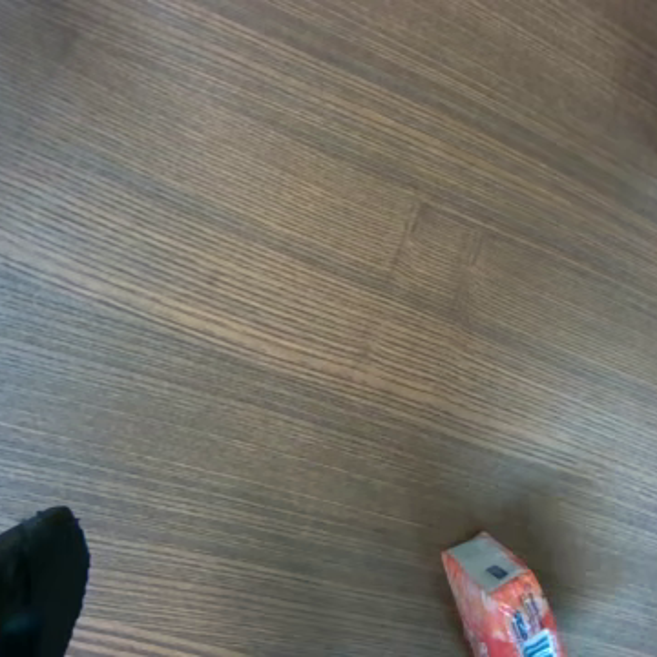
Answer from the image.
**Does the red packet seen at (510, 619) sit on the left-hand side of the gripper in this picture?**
no

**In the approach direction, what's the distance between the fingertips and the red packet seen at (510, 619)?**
Something like 10 cm.

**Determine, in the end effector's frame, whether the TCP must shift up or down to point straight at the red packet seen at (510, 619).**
Move down.

